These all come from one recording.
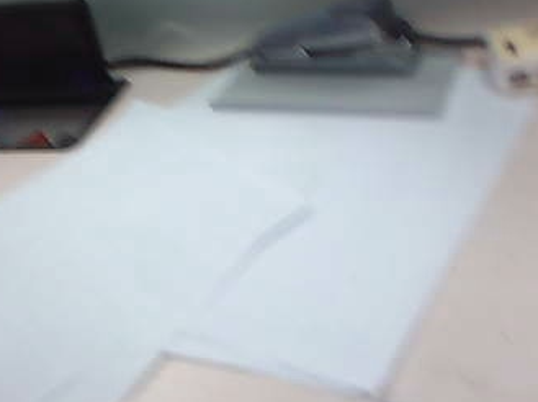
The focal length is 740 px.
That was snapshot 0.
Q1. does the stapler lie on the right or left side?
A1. right

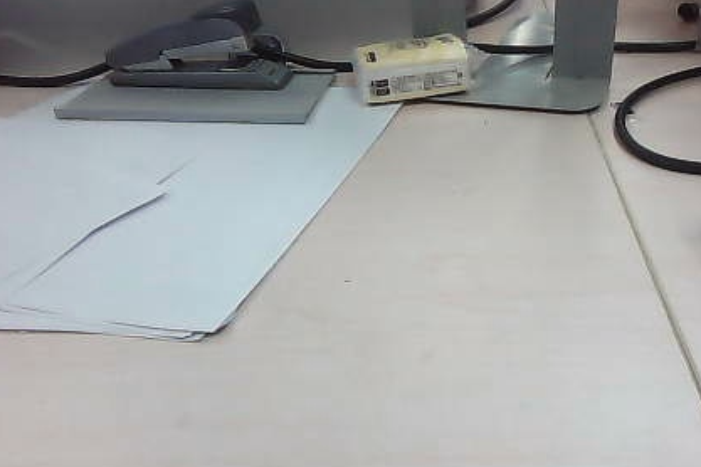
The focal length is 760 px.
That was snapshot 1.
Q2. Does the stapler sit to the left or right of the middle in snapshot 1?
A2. left

